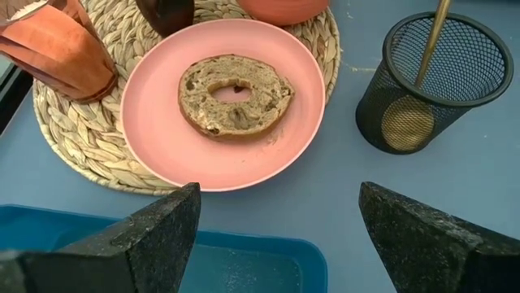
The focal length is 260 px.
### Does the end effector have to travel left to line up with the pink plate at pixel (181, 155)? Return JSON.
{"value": true}

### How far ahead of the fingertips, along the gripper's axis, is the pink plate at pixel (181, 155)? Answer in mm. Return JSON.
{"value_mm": 139}

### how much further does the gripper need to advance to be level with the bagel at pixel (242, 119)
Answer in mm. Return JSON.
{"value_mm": 143}

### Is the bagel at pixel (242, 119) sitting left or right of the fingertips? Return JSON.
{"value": "left"}

